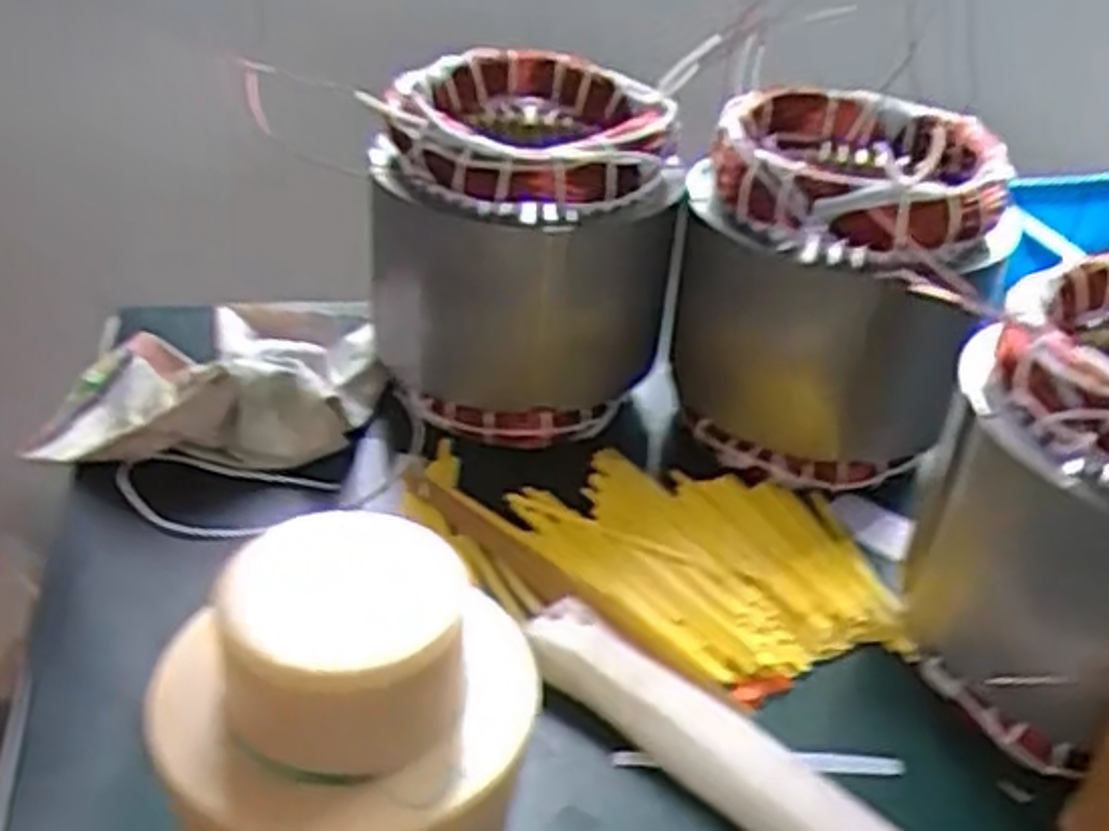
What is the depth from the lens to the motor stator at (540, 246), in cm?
60.5
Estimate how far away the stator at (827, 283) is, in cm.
60.9
